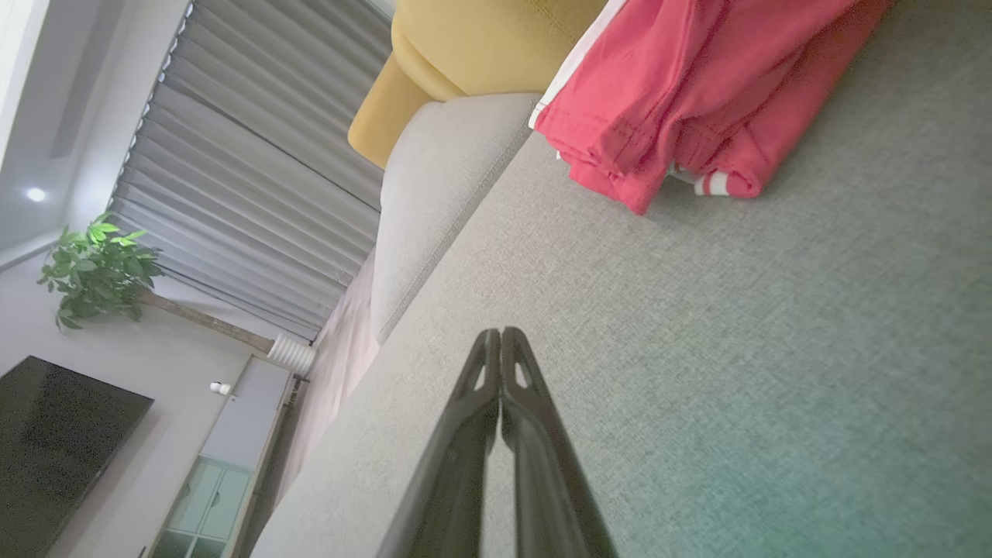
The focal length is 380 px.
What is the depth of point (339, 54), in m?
3.15
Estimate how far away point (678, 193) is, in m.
0.18
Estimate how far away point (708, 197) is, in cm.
17.1
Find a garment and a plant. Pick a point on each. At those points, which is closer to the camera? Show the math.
Garment: at (697, 86), depth ≈ 14.2 cm
Plant: at (97, 266), depth ≈ 272.1 cm
Depths: 14.2 < 272.1
Answer: garment
